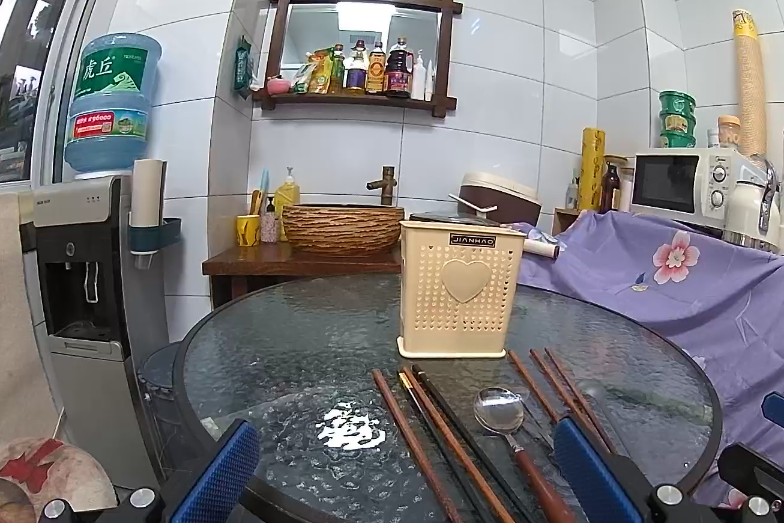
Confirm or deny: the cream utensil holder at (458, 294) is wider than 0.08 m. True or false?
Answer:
true
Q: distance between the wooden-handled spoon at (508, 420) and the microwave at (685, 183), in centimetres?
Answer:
106.1 cm
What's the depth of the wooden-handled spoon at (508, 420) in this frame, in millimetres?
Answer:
299 mm
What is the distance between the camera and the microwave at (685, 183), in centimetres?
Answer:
84.2 cm
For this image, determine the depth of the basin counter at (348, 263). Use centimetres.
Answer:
97.1 cm
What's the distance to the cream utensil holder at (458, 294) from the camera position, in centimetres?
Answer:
41.7 cm
